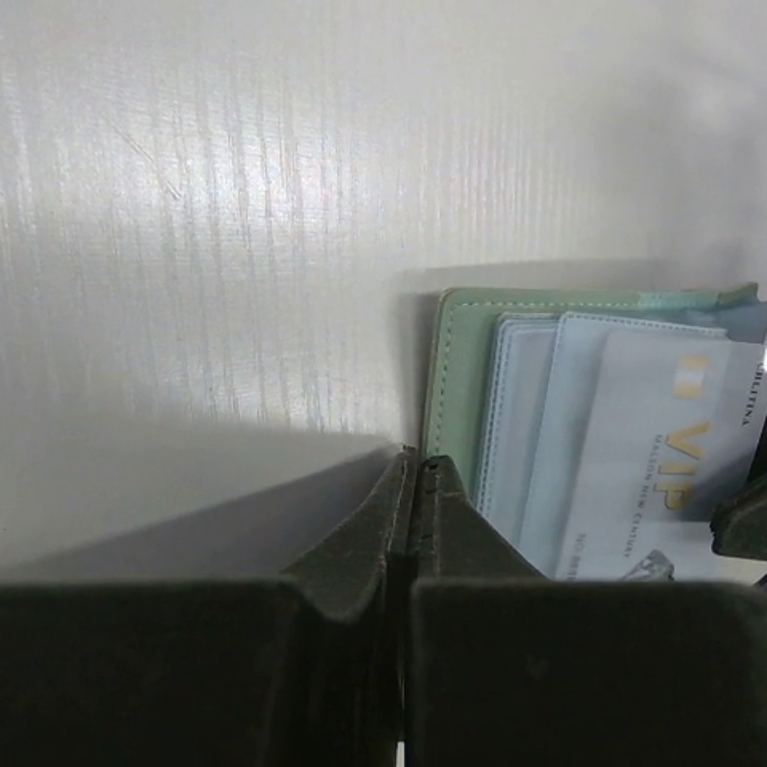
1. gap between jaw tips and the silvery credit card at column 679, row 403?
Approx. 6.8 cm
